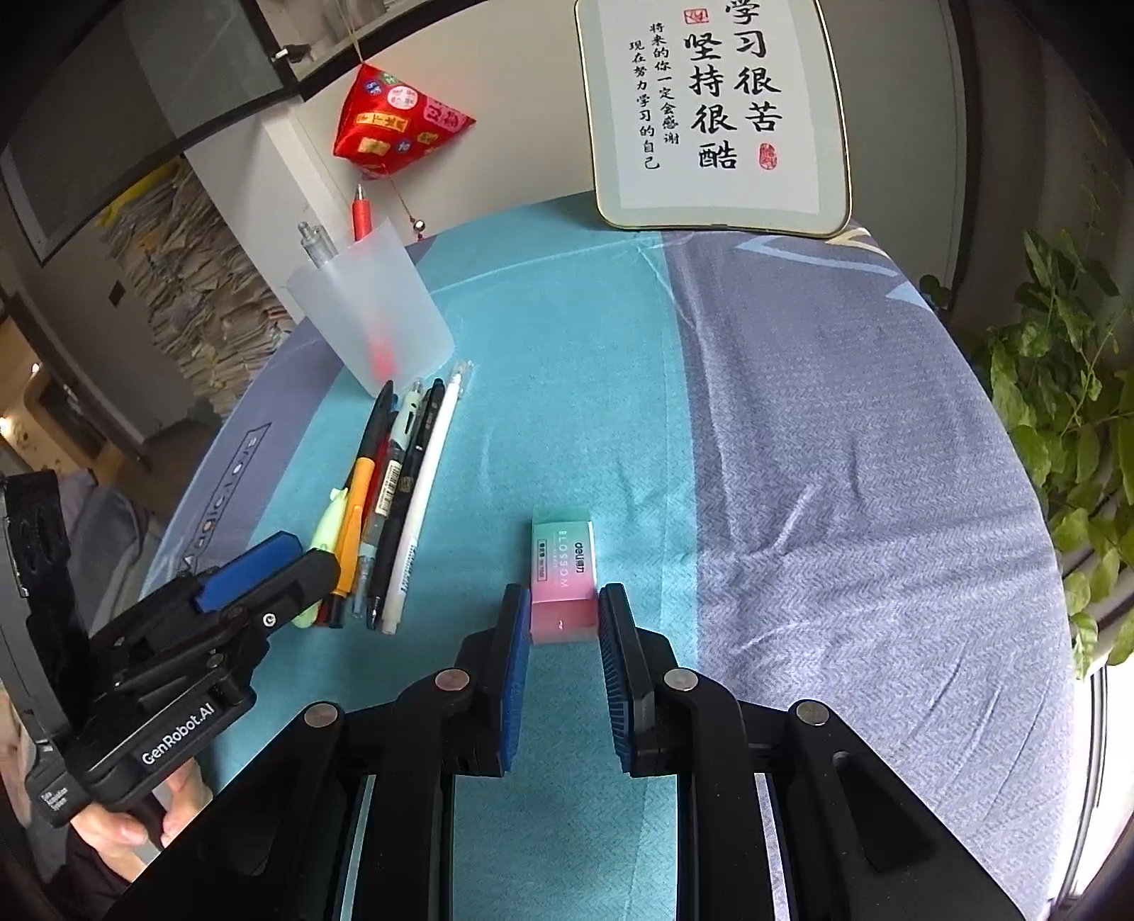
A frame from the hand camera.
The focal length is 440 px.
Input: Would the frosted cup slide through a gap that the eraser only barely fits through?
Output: No.
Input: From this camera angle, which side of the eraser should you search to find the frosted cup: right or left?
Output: Left.
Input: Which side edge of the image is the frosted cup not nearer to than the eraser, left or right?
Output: Right.
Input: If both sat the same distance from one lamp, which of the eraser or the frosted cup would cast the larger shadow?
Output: The frosted cup.
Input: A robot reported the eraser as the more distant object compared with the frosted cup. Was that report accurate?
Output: No.
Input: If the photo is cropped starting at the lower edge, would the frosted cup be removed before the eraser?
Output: No.
